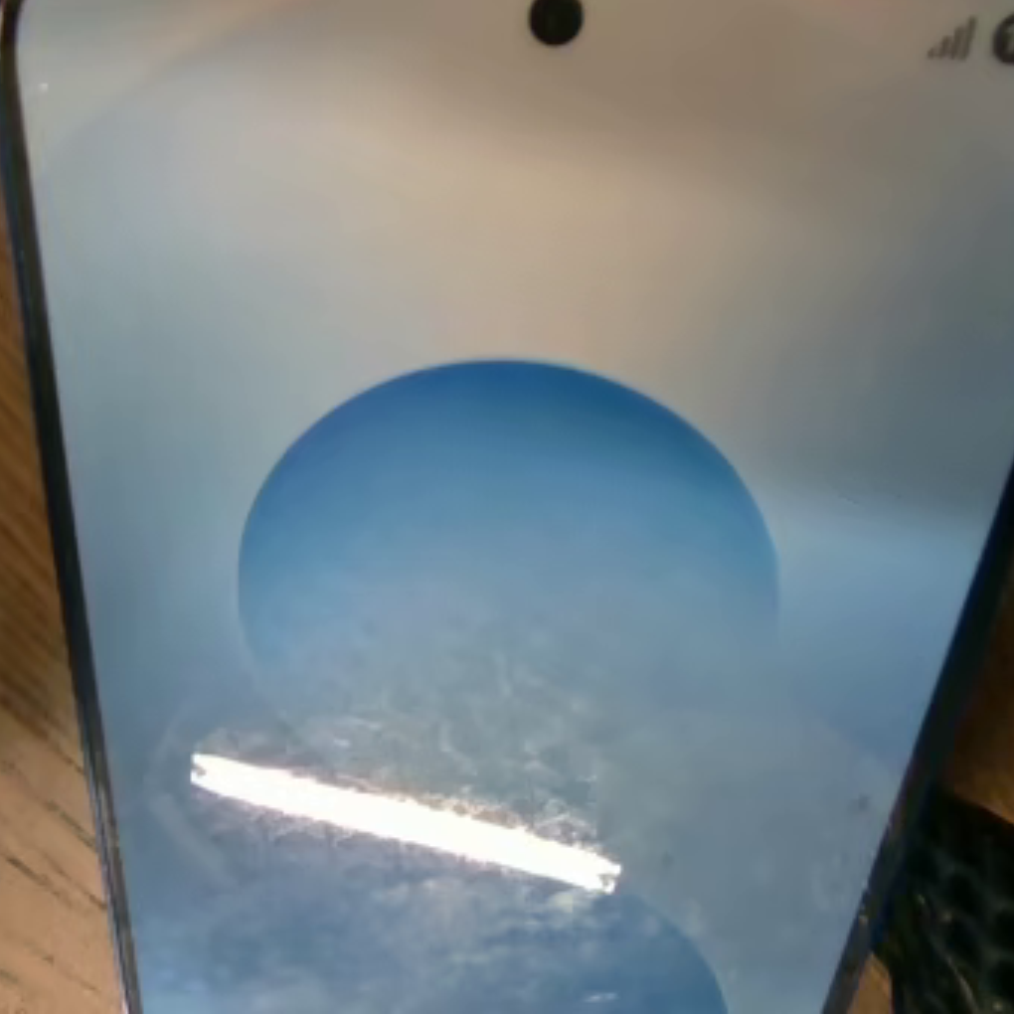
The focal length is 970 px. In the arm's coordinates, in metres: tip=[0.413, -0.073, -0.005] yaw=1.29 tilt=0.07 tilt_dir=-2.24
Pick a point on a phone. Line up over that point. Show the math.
Phone: at (565, 252)
Going straight down, the gripper lands at: (421, 821)
Gap right in the image ≈ 0.010 m
Gap up in the image ≈ 0.057 m
Image right, in the arm's axes = (cos(yaw), sin(yaw)) = (cos(1.29), sin(1.29)) = (0.277, 0.961)
Image up, in the arm's axes = (-sin(yaw), cos(yaw)) = (-0.961, 0.277)
Move = gap right × image right + gap up × image up = 0.010 × (0.277, 0.961) + 0.057 × (-0.961, 0.277) = (-0.052, 0.025) m
New position = tip + move = (0.413, -0.073) + (-0.052, 0.025) = (0.361, -0.048) m
Distance to move = √((-0.052)² + 0.025²) = 0.058 m
Already lined up (within 0.02 m)? 0.058 ≥ 0.02, so no
